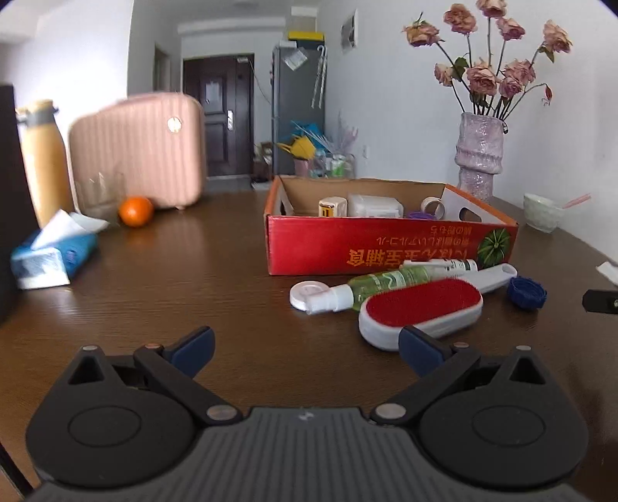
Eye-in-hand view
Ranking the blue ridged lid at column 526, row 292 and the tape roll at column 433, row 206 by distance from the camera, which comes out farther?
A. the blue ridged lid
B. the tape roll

B.

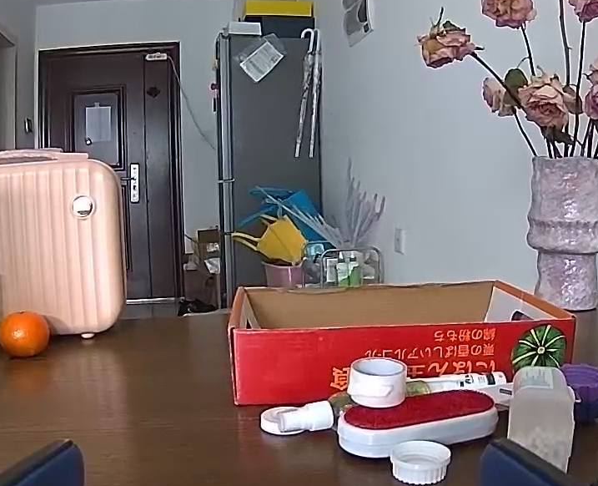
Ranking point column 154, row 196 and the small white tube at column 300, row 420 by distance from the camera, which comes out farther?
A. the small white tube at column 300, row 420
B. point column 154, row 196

B.

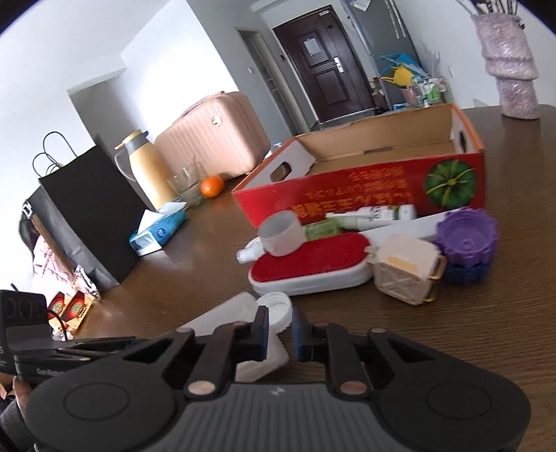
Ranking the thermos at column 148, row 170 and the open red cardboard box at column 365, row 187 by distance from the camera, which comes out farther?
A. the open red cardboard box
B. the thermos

B.

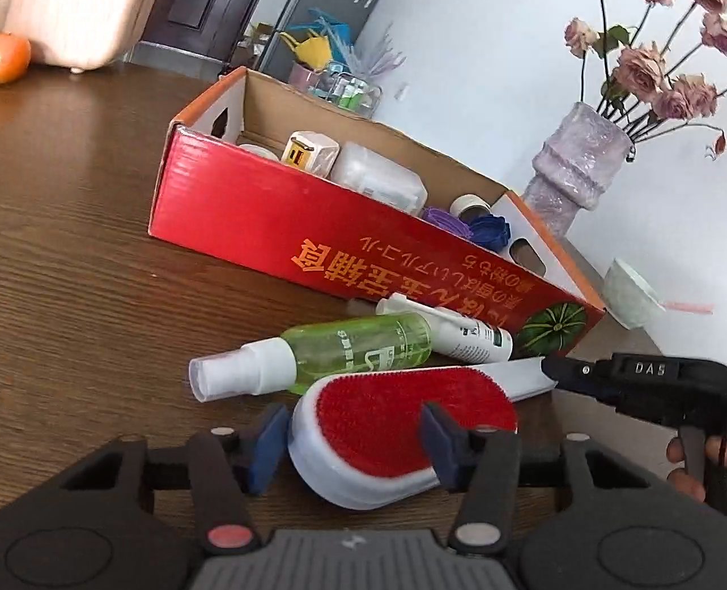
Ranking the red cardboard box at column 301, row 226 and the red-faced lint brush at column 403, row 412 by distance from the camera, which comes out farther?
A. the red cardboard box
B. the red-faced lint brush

A.

